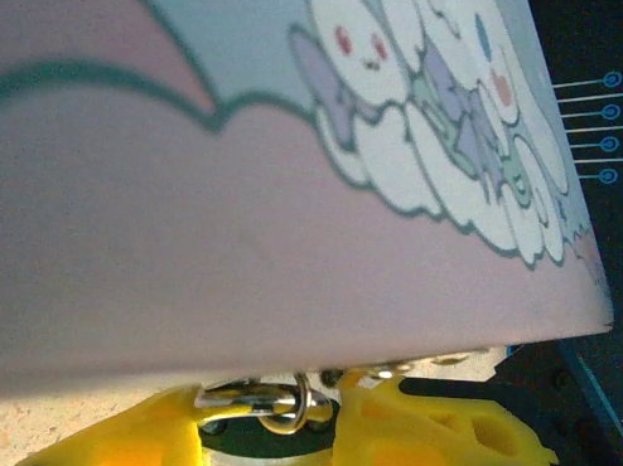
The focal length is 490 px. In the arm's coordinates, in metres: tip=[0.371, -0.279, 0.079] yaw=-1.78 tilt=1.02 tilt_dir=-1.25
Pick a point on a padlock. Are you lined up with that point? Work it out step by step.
Padlock: pixel (237, 402)
Spot straight below the gripper: (268, 416)
Error right in the image ≈ -0.013 m
Error up in the image ≈ 0.007 m
Image right, in the arm's axes = (cos(yaw), sin(yaw)) = (cos(-1.78), sin(-1.78)) = (-0.208, -0.978)
Image up, in the arm's axes = (-sin(yaw), cos(yaw)) = (0.978, -0.208)
Move = error right * image right + error up * image up = -0.013 * (-0.208, -0.978) + 0.007 * (0.978, -0.208) = (0.010, 0.011) m
New position = tip + move = (0.371, -0.279) + (0.010, 0.011) = (0.381, -0.268) m
Distance to move = sqrt(0.010^2 + 0.011^2) = 0.015 m
Lined up (within 0.02 m)? 0.015 < 0.02, so yes
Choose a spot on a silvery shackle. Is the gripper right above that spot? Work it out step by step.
Silvery shackle: pixel (288, 404)
Spot straight below the gripper: (268, 416)
Error right in the image ≈ -0.004 m
Error up in the image ≈ 0.005 m
Image right, in the arm's axes = (cos(yaw), sin(yaw)) = (cos(-1.78), sin(-1.78)) = (-0.208, -0.978)
Image up, in the arm's axes = (-sin(yaw), cos(yaw)) = (0.978, -0.208)
Move = error right * image right + error up * image up = -0.004 * (-0.208, -0.978) + 0.005 * (0.978, -0.208) = (0.006, 0.003) m
New position = tip + move = (0.371, -0.279) + (0.006, 0.003) = (0.377, -0.276) m
Distance to move = sqrt(0.006^2 + 0.003^2) = 0.007 m
Lined up (within 0.02 m)? 0.007 < 0.02, so yes
